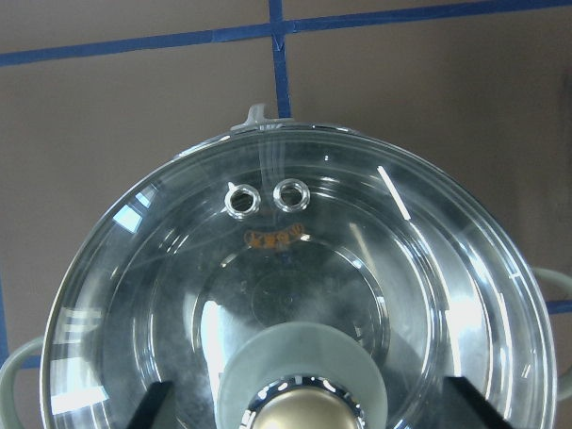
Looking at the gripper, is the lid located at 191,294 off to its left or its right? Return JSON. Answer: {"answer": "left"}
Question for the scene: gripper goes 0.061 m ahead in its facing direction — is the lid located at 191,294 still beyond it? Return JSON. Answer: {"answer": true}
